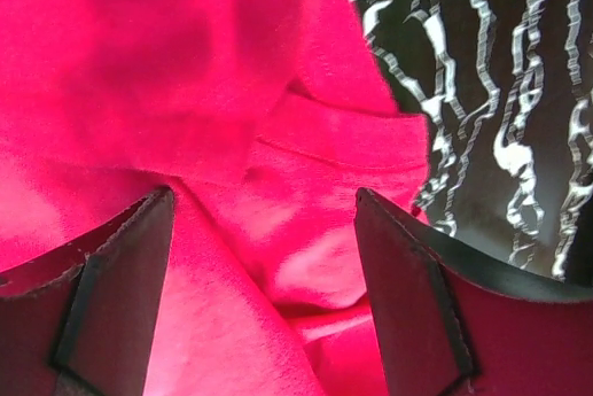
The fingertips would draw even with the pink cloth located at (117, 30) after a forward move of 26 millimetres.
Laterally, the pink cloth located at (117, 30) lies away from the gripper tips by 41 millimetres left.
